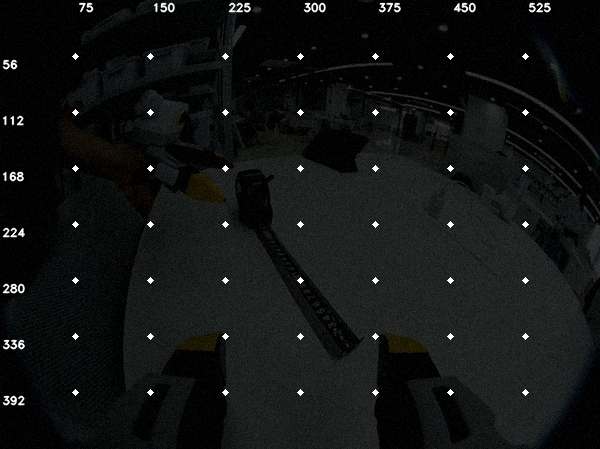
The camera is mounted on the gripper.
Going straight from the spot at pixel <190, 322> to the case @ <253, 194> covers 20 centimeters.
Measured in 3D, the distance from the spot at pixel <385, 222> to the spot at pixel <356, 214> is 6 centimeters.
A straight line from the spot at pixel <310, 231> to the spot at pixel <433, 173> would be 81 centimeters long.
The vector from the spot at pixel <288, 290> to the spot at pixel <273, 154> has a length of 353 centimeters.
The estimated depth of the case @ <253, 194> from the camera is 30 centimeters.
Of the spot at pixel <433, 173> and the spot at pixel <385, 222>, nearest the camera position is the spot at pixel <385, 222>.
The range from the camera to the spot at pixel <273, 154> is 333 centimeters.
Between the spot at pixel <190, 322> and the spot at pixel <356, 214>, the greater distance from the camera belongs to the spot at pixel <356, 214>.
